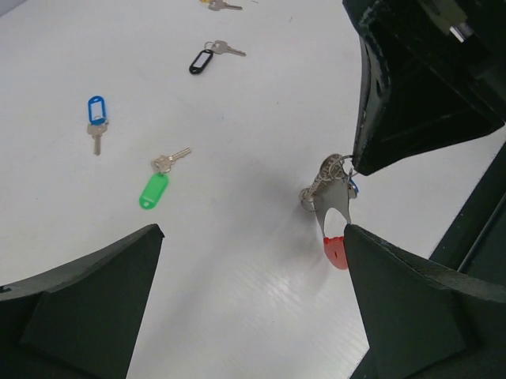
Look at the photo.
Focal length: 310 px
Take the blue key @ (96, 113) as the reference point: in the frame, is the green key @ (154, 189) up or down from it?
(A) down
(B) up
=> (A)
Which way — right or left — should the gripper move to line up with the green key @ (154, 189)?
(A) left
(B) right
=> (A)
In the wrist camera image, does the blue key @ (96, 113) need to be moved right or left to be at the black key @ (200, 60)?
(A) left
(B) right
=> (B)
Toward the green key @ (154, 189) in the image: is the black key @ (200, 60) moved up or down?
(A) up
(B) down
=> (B)
